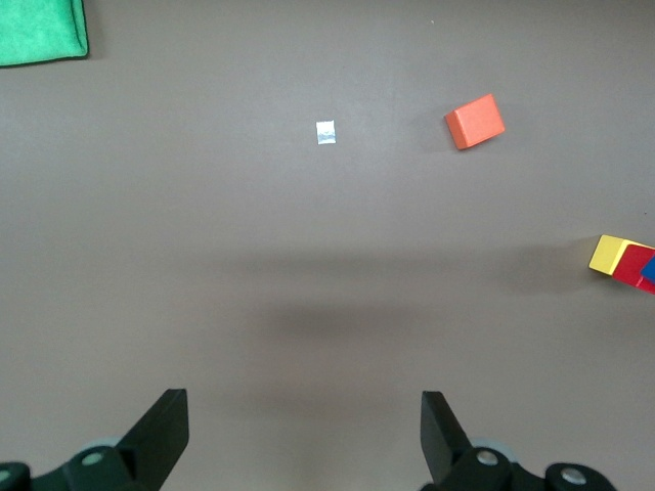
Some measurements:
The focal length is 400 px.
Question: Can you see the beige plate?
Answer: no

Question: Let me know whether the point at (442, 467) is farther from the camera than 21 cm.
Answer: no

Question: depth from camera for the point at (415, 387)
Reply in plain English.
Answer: 60.4 cm, roughly.

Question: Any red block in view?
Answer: yes

